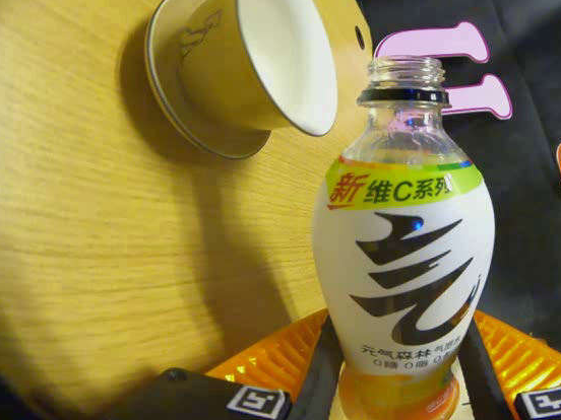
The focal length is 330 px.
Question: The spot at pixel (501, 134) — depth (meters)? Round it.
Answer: Approx. 0.54 m.

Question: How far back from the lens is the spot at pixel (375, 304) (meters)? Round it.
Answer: Approx. 0.09 m.

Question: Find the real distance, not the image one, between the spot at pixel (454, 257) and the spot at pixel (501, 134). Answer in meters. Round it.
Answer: Approx. 0.65 m.

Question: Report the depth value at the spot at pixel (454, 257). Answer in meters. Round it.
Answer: Approx. 0.08 m.

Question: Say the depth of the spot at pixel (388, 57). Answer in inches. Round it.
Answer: Approx. 3 in.

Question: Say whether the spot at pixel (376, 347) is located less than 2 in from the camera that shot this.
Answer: Nope.

